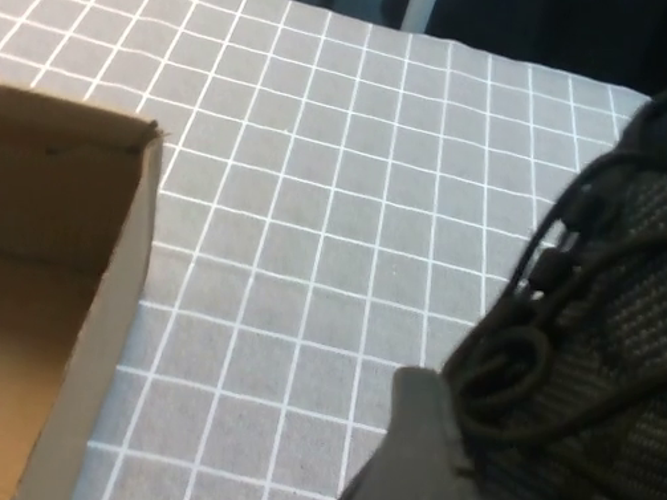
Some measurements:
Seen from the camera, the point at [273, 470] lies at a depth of 43.3 cm.
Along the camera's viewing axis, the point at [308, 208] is 57.1 cm out.
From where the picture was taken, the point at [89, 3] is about 68.0 cm away.
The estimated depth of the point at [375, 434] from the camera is 46.0 cm.
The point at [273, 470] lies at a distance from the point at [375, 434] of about 6.4 cm.
